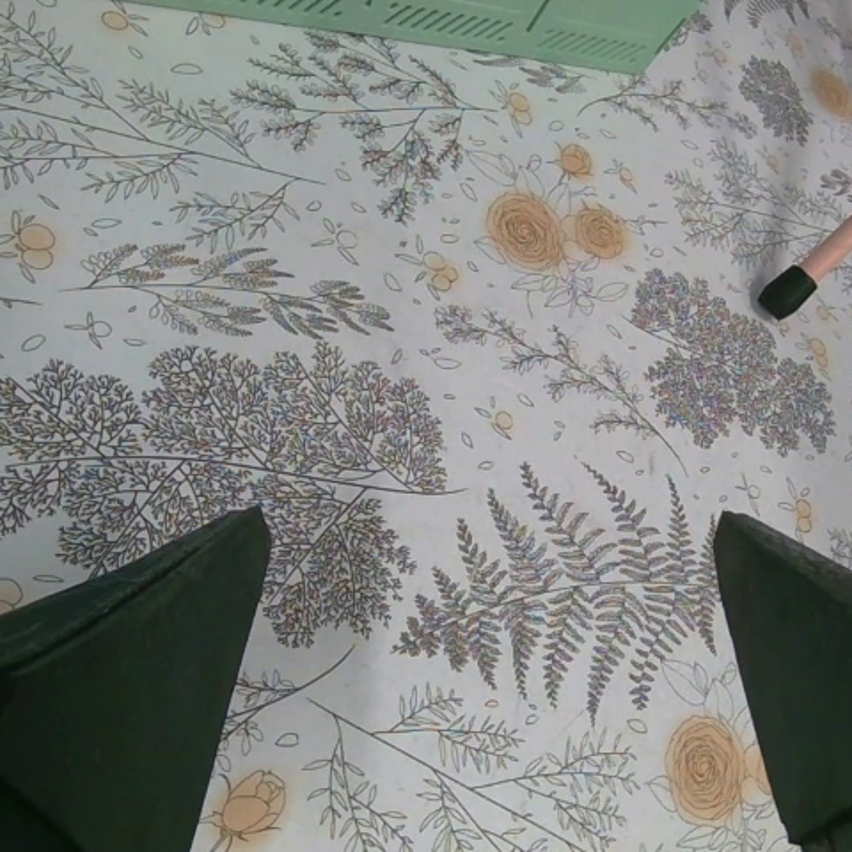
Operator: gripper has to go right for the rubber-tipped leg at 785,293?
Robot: yes
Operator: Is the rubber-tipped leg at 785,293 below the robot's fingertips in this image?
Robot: No.
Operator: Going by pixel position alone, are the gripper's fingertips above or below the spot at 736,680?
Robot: The gripper's fingertips appear above the spot at 736,680 in the photo.
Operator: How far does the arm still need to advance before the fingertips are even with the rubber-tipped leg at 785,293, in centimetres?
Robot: 22.1 cm more.
